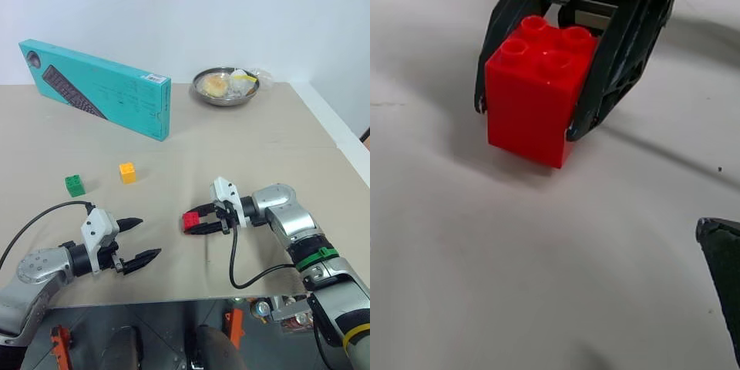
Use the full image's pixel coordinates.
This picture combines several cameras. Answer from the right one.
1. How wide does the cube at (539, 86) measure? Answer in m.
My estimate is 0.032 m.
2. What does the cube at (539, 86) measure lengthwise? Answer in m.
Around 0.047 m long.
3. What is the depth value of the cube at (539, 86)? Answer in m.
Somewhere near 0.156 m.
